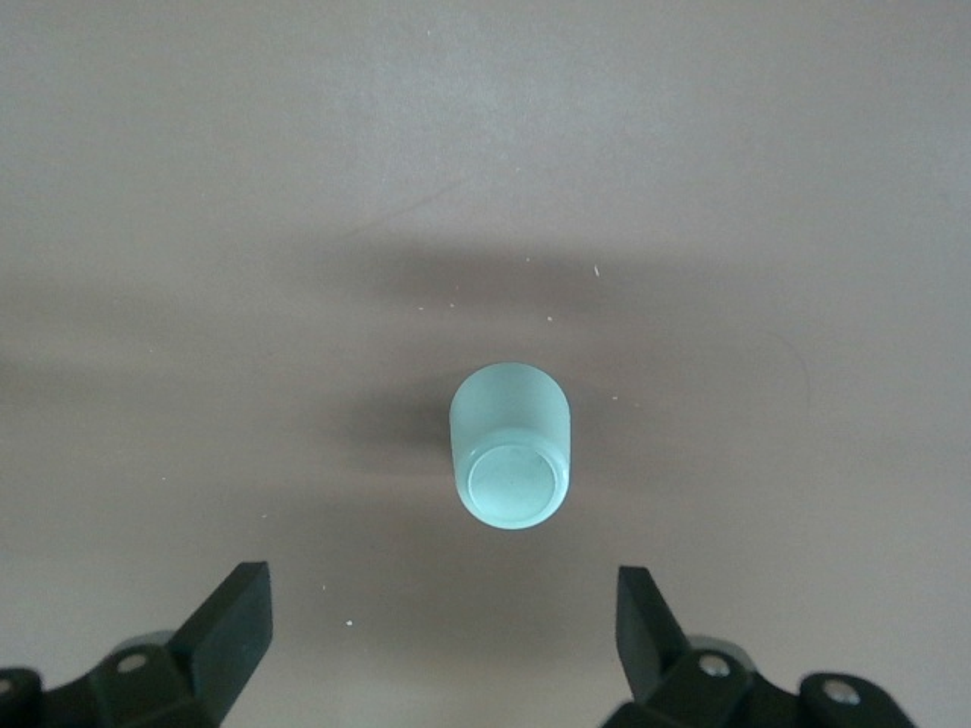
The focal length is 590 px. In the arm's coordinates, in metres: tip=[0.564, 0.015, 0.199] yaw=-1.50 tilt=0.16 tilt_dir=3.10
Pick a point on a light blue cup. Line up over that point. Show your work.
Light blue cup: pixel (510, 410)
Spot straight below the gripper: (473, 379)
Gap right in the picture ≈ 0.021 m
Gap up in the picture ≈ -0.003 m
Picture right, in the arm's axes = (cos(yaw), sin(yaw)) = (cos(-1.50), sin(-1.50)) = (0.071, -0.997)
Picture up, in the arm's axes = (-sin(yaw), cos(yaw)) = (0.997, 0.071)
Move = gap right * picture right + gap up * picture up = 0.021 * (0.071, -0.997) + (-0.003) * (0.997, 0.071) = (-0.002, -0.021) m
Goal = tip + move = (0.564, 0.015) + (-0.002, -0.021) = (0.562, -0.006) m
Distance to move = sqrt((-0.002)^2 + (-0.021)^2) = 0.021 m
Lined up to begin with (within 0.02 m)? 0.021 >= 0.02, so no
